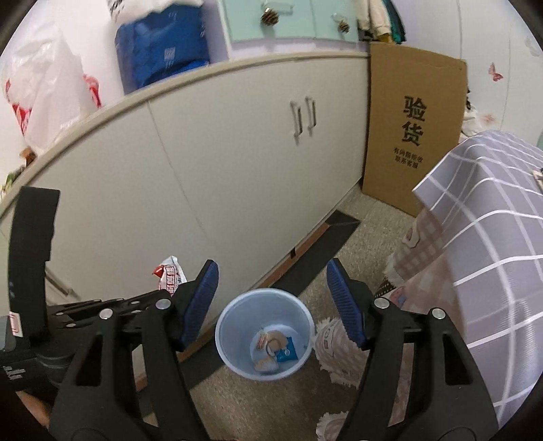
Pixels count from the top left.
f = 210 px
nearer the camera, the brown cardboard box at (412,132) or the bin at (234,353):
the bin
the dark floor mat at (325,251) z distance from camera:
900 mm
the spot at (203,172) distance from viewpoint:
417 mm
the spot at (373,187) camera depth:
1071 mm
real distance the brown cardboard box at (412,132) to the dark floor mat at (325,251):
674 mm
